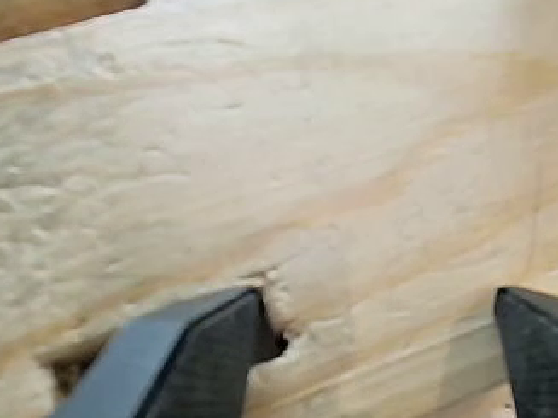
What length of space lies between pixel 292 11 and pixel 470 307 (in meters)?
0.085

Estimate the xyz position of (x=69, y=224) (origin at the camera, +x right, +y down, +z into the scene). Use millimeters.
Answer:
(-40, 4, 111)

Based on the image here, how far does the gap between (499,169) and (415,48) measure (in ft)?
0.123

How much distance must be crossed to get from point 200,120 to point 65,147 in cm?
2.8

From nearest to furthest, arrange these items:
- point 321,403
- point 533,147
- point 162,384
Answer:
point 162,384, point 321,403, point 533,147

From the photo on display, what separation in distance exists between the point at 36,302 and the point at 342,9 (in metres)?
0.096

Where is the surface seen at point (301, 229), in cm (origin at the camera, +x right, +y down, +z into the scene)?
(0.5, 0.4, 10.8)

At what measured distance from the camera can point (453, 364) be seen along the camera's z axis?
0.092 m

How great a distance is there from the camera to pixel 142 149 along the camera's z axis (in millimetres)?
119

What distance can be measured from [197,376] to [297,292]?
0.034 m

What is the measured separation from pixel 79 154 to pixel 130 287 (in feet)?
0.107

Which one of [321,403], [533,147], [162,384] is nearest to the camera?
[162,384]

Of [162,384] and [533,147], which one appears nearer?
[162,384]

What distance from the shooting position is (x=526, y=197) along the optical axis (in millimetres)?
108

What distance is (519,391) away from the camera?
7.8cm

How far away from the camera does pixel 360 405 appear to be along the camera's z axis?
0.294 ft

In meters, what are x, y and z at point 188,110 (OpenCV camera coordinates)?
(-0.019, -0.021, 0.123)

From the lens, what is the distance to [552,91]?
0.396ft

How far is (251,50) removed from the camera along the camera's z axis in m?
0.131

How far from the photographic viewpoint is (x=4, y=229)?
110mm

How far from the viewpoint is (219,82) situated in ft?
0.416

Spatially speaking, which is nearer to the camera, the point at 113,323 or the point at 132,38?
the point at 113,323

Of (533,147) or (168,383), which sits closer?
(168,383)
